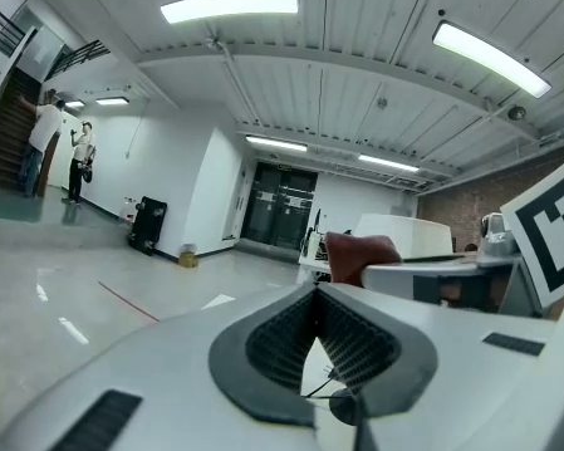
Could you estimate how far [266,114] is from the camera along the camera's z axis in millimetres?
3009

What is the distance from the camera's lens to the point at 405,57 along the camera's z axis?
3.750 ft

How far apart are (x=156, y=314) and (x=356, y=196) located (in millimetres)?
3979

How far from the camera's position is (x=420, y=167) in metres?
2.838

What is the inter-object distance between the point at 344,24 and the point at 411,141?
230.4cm

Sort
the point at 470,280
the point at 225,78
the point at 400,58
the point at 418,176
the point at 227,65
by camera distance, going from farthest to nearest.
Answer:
the point at 418,176, the point at 225,78, the point at 227,65, the point at 400,58, the point at 470,280

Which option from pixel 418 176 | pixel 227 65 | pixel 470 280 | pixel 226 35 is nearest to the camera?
pixel 470 280

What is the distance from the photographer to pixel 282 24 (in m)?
1.200

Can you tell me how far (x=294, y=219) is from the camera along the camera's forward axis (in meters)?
4.274

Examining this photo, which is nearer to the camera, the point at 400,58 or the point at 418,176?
the point at 400,58

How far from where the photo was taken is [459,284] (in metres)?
0.093

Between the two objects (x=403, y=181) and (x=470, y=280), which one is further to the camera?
(x=403, y=181)

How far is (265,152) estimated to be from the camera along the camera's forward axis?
422.9 cm

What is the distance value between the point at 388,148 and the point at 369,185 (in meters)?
1.060

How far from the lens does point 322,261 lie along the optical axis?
1.808m

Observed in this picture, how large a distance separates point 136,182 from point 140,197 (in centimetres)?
30.2

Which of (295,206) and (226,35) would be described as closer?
(226,35)

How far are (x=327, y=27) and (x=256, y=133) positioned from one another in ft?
8.149

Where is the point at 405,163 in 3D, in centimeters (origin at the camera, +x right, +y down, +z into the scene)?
(218.6, -105.5, 281.4)

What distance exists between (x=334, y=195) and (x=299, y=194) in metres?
0.797

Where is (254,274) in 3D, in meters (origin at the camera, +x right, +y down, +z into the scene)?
(-0.489, 0.862, 3.379)

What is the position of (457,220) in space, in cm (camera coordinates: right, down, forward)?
(333.7, 3.5, 274.3)

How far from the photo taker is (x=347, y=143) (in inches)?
126.95
